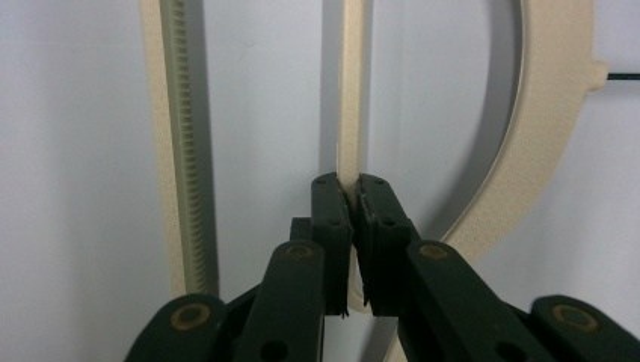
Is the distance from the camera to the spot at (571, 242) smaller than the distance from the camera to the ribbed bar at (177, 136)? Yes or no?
no
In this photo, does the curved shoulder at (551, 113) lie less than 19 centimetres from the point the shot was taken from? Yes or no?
yes
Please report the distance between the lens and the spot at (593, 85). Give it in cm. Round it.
9 centimetres
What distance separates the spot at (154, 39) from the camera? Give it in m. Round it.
0.08 metres
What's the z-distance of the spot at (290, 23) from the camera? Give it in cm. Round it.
10 centimetres
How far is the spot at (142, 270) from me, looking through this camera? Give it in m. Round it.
0.12 metres
